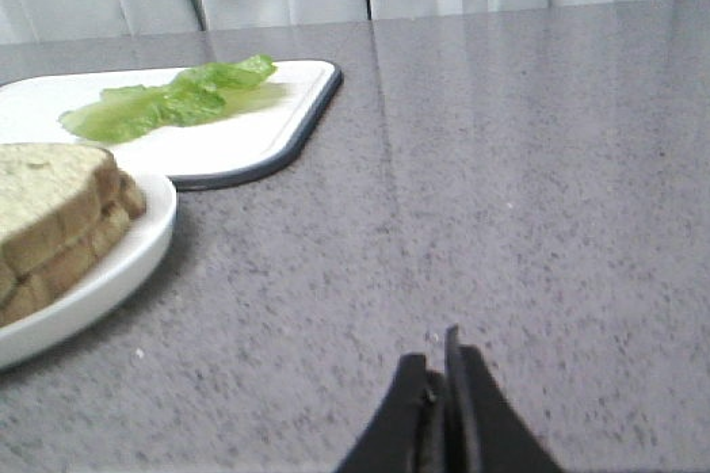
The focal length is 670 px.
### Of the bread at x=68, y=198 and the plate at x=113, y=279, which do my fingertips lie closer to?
The plate

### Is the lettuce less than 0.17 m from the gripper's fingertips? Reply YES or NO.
NO

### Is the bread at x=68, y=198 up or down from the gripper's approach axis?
Down

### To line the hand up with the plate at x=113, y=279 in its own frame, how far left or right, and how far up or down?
0.131 m left / 0.046 m down

